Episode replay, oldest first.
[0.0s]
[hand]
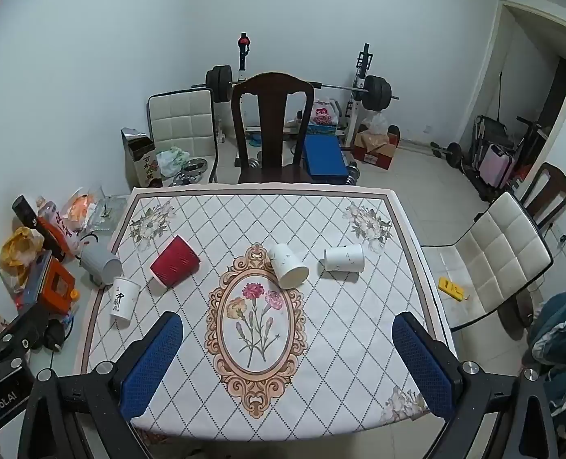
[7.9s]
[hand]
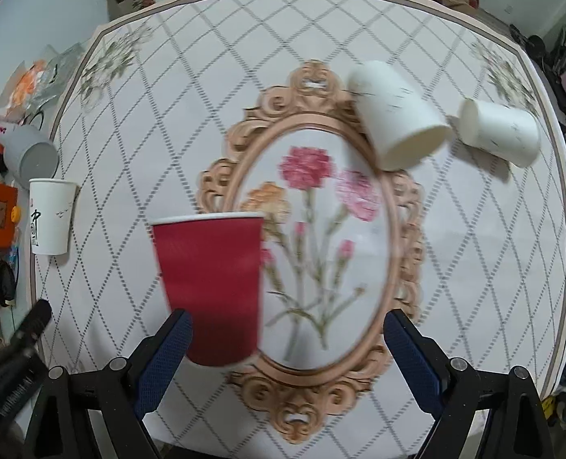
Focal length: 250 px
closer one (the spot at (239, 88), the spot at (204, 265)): the spot at (204, 265)
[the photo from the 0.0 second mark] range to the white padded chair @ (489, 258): 85.7 cm
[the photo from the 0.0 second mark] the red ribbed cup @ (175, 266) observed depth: 53.8 cm
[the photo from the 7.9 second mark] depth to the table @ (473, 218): 21.3 cm
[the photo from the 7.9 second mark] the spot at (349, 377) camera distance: 20.5 cm
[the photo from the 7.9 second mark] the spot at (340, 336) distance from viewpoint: 21.1 cm
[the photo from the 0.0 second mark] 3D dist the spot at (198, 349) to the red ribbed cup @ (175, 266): 19.5 cm
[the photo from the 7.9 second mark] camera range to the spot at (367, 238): 21.9 cm
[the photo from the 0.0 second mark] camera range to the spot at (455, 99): 210.8 cm
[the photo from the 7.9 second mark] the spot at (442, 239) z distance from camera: 21.4 cm
